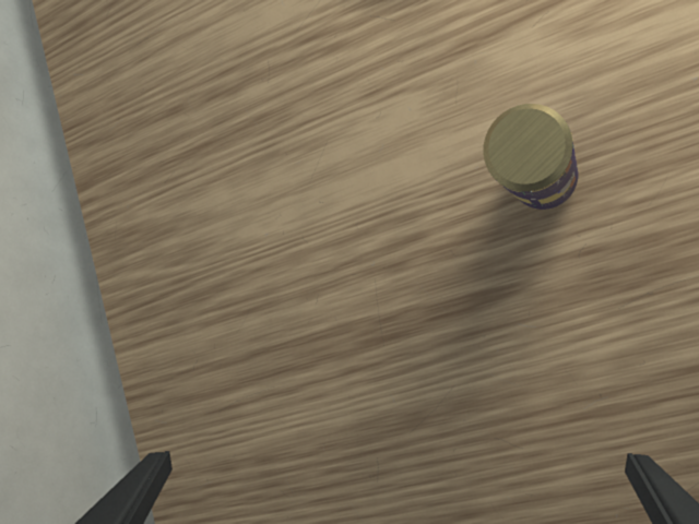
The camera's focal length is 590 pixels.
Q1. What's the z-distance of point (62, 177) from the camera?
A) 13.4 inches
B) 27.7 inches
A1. B) 27.7 inches

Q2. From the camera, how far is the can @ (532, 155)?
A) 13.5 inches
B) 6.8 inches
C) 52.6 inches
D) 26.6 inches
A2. A) 13.5 inches

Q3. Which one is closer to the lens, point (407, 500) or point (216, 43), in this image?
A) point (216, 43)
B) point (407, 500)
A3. B) point (407, 500)

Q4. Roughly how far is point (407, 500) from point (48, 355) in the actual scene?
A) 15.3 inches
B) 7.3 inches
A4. A) 15.3 inches

